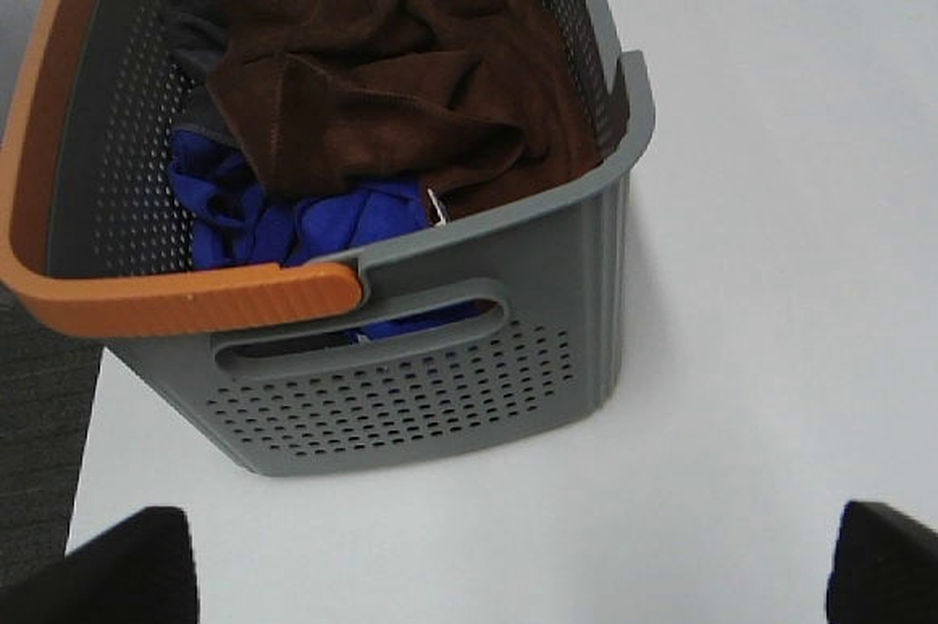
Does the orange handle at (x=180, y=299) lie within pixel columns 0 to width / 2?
yes
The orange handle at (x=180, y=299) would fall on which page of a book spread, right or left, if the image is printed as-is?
left
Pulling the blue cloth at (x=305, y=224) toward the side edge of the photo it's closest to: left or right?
left
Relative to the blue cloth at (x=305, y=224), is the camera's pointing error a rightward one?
yes
